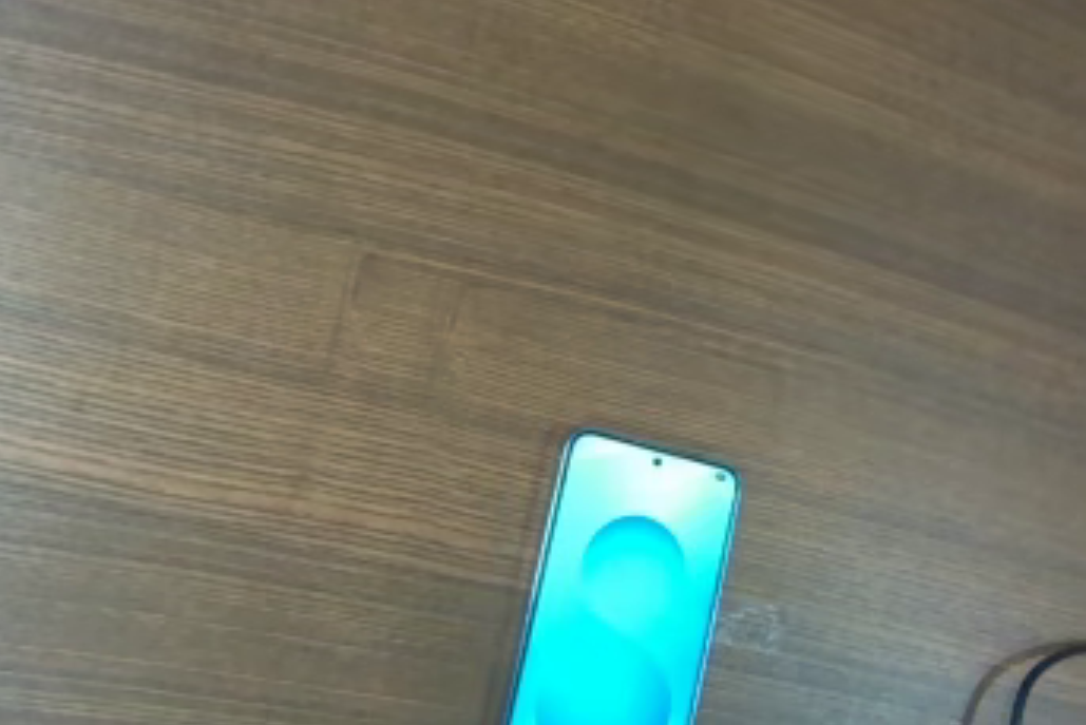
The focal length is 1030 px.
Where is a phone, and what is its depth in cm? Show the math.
Position in the image: (641, 520)
Edge pixels: (524, 628), (703, 667)
Size in the image = sqrt((703 - 524)^2 + (667 - 628)^2) = 183 px
Real size: about 7.0 cm
Depth = focal length * real size / size in the image = 1030 * 7.0 / 183 = 39.4 cm
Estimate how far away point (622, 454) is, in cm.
37.5
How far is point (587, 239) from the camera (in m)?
0.39
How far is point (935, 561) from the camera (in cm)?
41.7
